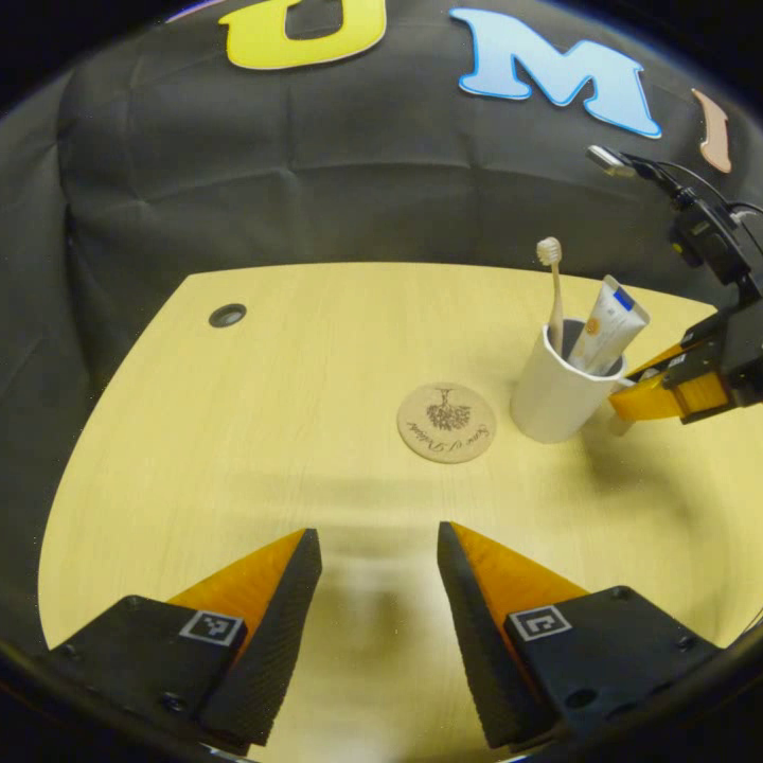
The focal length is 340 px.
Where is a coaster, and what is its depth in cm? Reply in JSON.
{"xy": [447, 423], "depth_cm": 34.1}
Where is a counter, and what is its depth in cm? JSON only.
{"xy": [237, 445], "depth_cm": 33.7}
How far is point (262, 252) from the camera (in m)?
0.565
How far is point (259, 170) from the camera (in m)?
0.437
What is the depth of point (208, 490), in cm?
30.2
